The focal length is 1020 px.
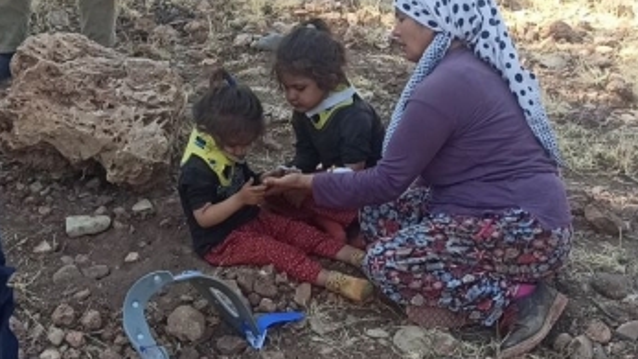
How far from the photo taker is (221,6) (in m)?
6.10

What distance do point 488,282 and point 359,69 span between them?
2.27 m

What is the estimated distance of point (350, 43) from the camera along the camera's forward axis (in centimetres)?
574

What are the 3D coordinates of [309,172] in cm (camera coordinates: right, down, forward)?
(-4, -3, 395)

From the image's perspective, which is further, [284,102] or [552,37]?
[552,37]

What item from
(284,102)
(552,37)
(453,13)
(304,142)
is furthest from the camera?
(552,37)

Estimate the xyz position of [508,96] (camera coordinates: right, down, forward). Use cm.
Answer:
(60, -26, 328)

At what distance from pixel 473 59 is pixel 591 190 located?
4.33 feet

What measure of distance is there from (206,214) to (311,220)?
0.48m

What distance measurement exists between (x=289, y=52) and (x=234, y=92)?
262 mm

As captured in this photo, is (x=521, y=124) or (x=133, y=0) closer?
(x=521, y=124)

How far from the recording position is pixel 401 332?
3.30m

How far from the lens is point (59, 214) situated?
12.8ft

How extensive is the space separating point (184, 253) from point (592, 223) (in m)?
1.57

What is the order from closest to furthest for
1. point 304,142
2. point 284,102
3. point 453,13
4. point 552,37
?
point 453,13, point 304,142, point 284,102, point 552,37

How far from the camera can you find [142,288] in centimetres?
319

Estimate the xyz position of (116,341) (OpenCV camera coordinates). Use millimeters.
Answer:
(-642, 513, 3179)

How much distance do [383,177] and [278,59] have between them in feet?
2.16

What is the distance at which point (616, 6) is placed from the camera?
655cm

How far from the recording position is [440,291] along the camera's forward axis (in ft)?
10.8

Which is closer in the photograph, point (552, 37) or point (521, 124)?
point (521, 124)

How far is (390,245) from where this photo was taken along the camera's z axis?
335 cm

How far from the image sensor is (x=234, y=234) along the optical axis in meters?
3.60
